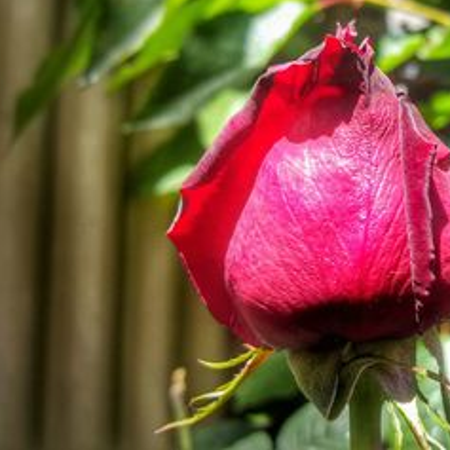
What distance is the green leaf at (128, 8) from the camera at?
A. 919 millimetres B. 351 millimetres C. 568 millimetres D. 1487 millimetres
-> C. 568 millimetres
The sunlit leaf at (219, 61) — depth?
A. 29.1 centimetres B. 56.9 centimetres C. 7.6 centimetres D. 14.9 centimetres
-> B. 56.9 centimetres
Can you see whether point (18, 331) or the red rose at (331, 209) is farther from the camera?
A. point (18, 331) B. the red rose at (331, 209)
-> A. point (18, 331)
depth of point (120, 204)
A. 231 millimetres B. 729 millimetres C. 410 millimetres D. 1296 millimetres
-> B. 729 millimetres
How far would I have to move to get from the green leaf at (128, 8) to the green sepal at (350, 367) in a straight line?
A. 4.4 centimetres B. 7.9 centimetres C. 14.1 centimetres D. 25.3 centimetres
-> D. 25.3 centimetres
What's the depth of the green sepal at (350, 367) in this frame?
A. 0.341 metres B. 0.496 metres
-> A. 0.341 metres
